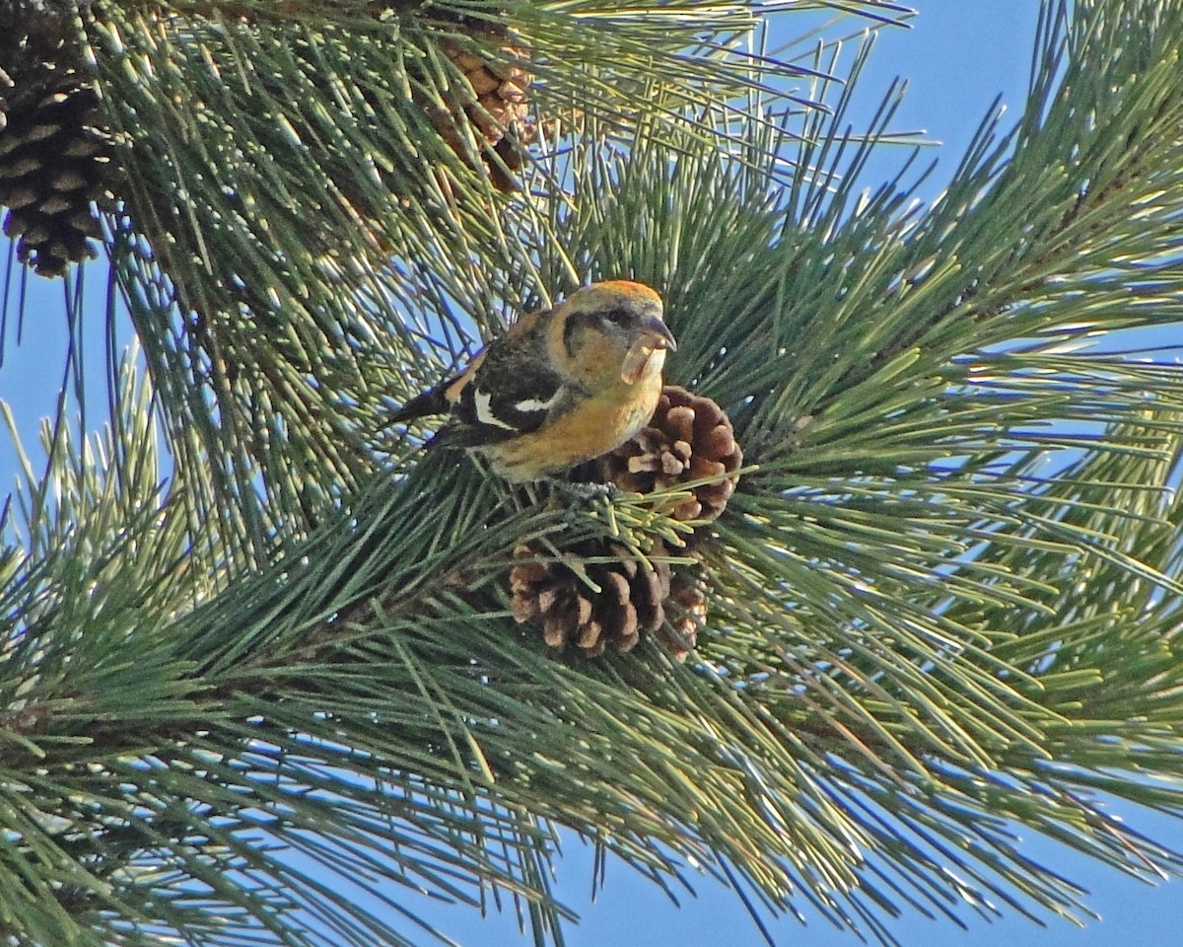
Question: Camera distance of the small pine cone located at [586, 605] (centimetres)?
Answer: Roughly 76.7 centimetres from the viewpoint.

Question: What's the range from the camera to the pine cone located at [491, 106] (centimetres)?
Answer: Looks like 90.6 centimetres.

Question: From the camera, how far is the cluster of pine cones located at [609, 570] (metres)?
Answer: 0.775 metres.

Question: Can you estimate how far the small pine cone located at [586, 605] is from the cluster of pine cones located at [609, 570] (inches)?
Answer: roughly 0.6 inches

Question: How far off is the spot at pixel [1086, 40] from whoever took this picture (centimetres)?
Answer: The spot at pixel [1086, 40] sits about 79.3 centimetres away.

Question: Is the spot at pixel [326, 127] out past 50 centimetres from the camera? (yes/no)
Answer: Yes.

